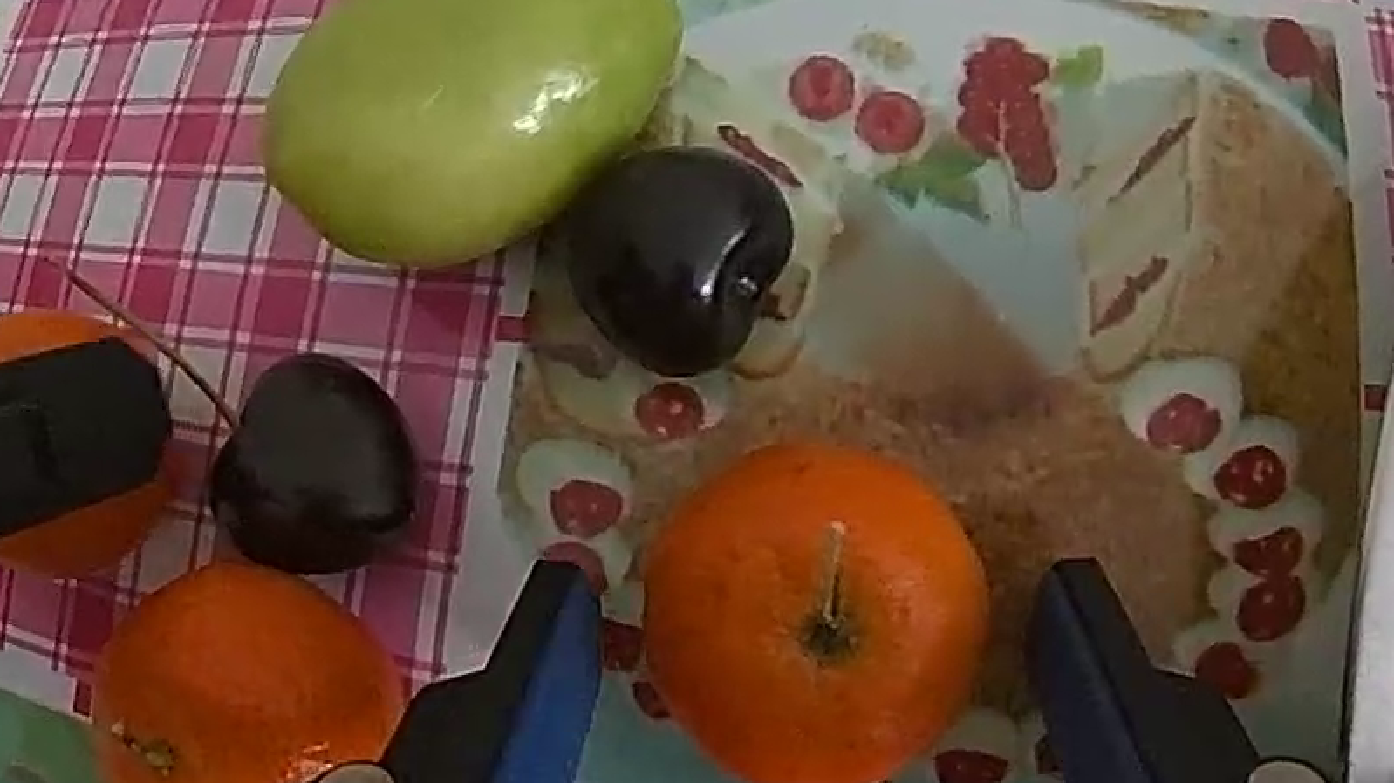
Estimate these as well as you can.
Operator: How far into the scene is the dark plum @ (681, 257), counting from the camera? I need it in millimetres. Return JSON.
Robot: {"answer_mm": 122}
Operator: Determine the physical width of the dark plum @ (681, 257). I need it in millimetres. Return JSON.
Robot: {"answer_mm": 26}
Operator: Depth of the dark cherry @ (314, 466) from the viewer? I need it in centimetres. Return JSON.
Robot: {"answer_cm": 11.9}
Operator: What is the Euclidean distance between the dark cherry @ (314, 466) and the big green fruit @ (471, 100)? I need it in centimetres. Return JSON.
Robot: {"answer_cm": 4.8}
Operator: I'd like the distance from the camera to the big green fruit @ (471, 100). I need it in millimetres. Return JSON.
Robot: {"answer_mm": 118}
